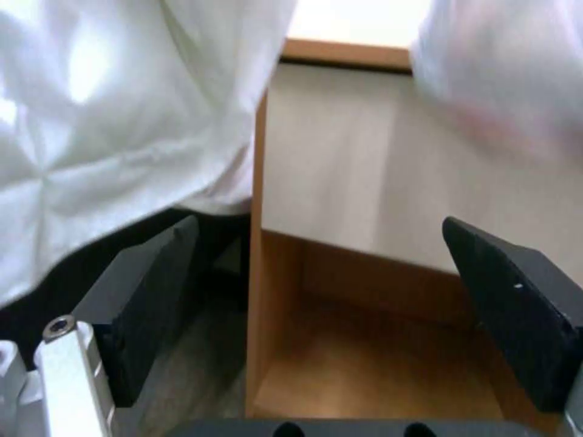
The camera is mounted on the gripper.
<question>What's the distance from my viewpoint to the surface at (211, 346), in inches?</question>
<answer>Around 23.7in.</answer>
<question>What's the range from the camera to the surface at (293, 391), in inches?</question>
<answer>Approximately 17.8in.</answer>
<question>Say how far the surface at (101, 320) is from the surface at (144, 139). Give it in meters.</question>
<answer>Estimated: 0.137m.</answer>
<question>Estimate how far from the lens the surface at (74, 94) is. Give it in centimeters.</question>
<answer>That's 14.6cm.</answer>
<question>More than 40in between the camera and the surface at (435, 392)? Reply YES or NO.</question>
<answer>NO</answer>
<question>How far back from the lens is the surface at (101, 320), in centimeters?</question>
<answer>Its depth is about 7.3cm.</answer>
